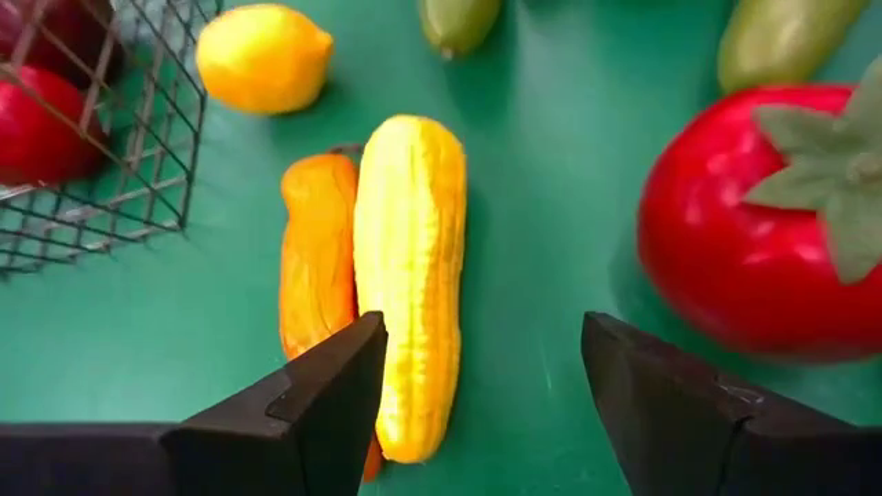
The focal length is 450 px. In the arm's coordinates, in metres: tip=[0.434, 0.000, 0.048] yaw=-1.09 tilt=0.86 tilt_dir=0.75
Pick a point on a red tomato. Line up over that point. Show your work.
Red tomato: at (733, 254)
Spot straight below the gripper: (519, 372)
Gap right in the image ≈ 0.057 m
Gap up in the image ≈ 0.011 m
Image right, in the arm's axes = (cos(yaw), sin(yaw)) = (cos(-1.09), sin(-1.09)) = (0.462, -0.887)
Image up, in the arm's axes = (-sin(yaw), cos(yaw)) = (0.887, 0.462)
Move = gap right × image right + gap up × image up = 0.057 × (0.462, -0.887) + 0.011 × (0.887, 0.462) = (0.036, -0.045) m
Goal = tip + move = (0.434, 0.000) + (0.036, -0.045) = (0.470, -0.045) m
Distance to move = √(0.036² + (-0.045)²) = 0.058 m
Lined up to begin with (within 0.02 m)? 0.058 ≥ 0.02, so no
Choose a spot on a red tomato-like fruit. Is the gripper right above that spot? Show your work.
Red tomato-like fruit: at (47, 156)
Spot straight below the gripper: (519, 372)
Gap right in the image ≈ -0.241 m
Gap up in the image ≈ 0.121 m
Image right, in the arm's axes = (cos(yaw), sin(yaw)) = (cos(-1.09), sin(-1.09)) = (0.462, -0.887)
Image up, in the arm's axes = (-sin(yaw), cos(yaw)) = (0.887, 0.462)
Move = gap right × image right + gap up × image up = -0.241 × (0.462, -0.887) + 0.121 × (0.887, 0.462) = (-0.004, 0.270) m
Goal = tip + move = (0.434, 0.000) + (-0.004, 0.270) = (0.430, 0.270) m
Distance to move = √((-0.004)² + 0.270²) = 0.270 m
Lined up (within 0.02 m)? 0.270 ≥ 0.02, so no
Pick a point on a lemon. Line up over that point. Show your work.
Lemon: at (265, 50)
Spot straight below the gripper: (519, 372)
Gap right in the image ≈ -0.100 m
Gap up in the image ≈ 0.144 m
Image right, in the arm's axes = (cos(yaw), sin(yaw)) = (cos(-1.09), sin(-1.09)) = (0.462, -0.887)
Image up, in the arm's axes = (-sin(yaw), cos(yaw)) = (0.887, 0.462)
Move = gap right × image right + gap up × image up = -0.100 × (0.462, -0.887) + 0.144 × (0.887, 0.462) = (0.082, 0.155) m
Goal = tip + move = (0.434, 0.000) + (0.082, 0.155) = (0.516, 0.155) m
Distance to move = √(0.082² + 0.155²) = 0.175 m
Lined up to begin with (within 0.02 m)? 0.175 ≥ 0.02, so no
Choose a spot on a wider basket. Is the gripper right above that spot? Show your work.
Wider basket: at (155, 177)
Spot straight below the gripper: (519, 372)
Gap right in the image ≈ -0.197 m
Gap up in the image ≈ 0.118 m
Image right, in the arm's axes = (cos(yaw), sin(yaw)) = (cos(-1.09), sin(-1.09)) = (0.462, -0.887)
Image up, in the arm's axes = (-sin(yaw), cos(yaw)) = (0.887, 0.462)
Move = gap right × image right + gap up × image up = -0.197 × (0.462, -0.887) + 0.118 × (0.887, 0.462) = (0.014, 0.229) m
Goal = tip + move = (0.434, 0.000) + (0.014, 0.229) = (0.448, 0.229) m
Distance to move = √(0.014² + 0.229²) = 0.229 m
Lined up (within 0.02 m)? 0.229 ≥ 0.02, so no
